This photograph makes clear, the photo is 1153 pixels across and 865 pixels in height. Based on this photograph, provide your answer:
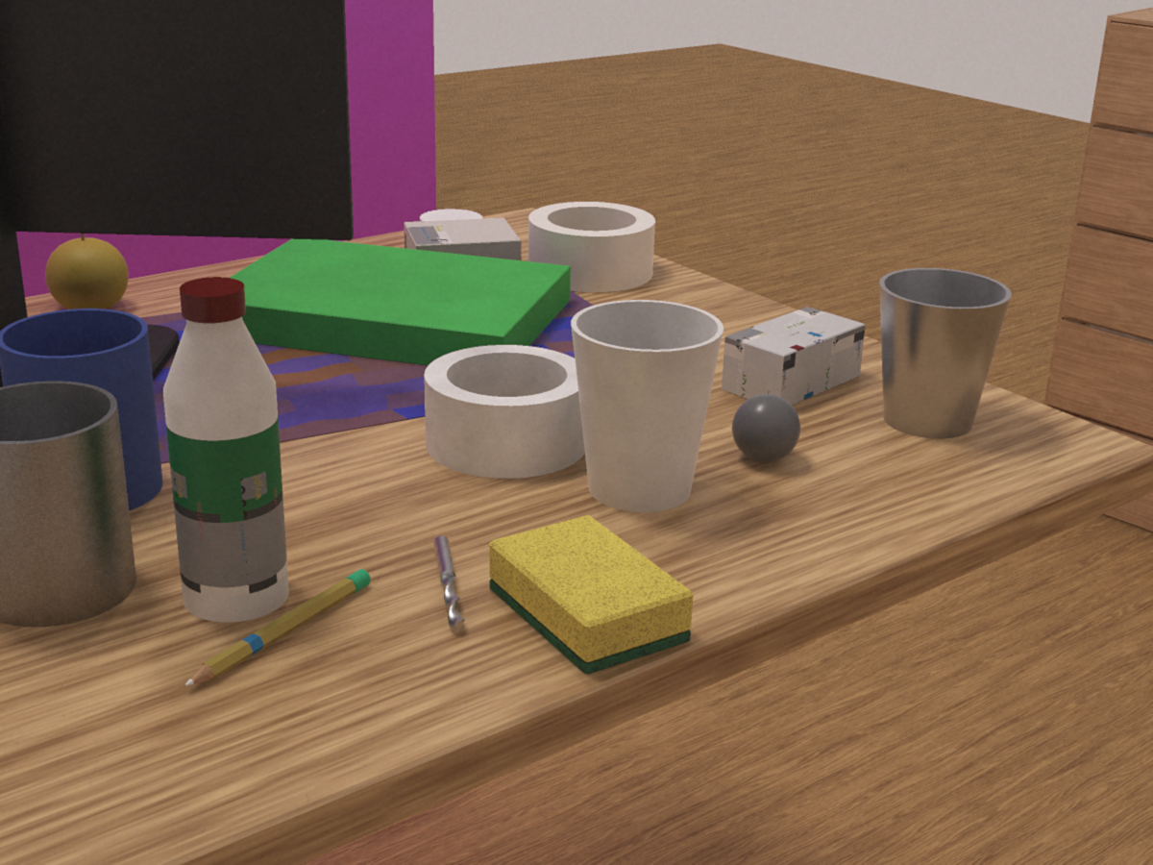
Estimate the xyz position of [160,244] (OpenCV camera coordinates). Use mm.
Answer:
(-407, -184, 1457)

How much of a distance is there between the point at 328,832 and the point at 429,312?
1.728ft

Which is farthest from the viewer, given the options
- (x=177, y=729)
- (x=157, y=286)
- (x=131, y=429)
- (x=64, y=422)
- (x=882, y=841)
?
(x=882, y=841)

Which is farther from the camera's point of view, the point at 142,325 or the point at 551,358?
the point at 551,358

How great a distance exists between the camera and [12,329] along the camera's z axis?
0.846m

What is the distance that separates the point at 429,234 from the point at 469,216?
0.091 metres

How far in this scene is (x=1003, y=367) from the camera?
325.3 centimetres

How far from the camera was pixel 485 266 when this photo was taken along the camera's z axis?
3.911 ft

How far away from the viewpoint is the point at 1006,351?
3347 mm

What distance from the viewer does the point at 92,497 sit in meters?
0.728

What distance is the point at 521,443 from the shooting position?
2.949 feet

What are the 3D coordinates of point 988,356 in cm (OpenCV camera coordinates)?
(26.5, -4.9, 95.8)

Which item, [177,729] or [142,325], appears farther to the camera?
[142,325]

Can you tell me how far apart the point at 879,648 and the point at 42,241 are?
133.2 cm

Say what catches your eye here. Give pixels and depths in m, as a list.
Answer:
- box (793,356): 1.005 m
- pencil (280,628): 0.729 m

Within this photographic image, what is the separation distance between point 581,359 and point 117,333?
27.6cm

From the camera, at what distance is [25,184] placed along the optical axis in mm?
978

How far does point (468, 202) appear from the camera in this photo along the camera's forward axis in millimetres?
4397
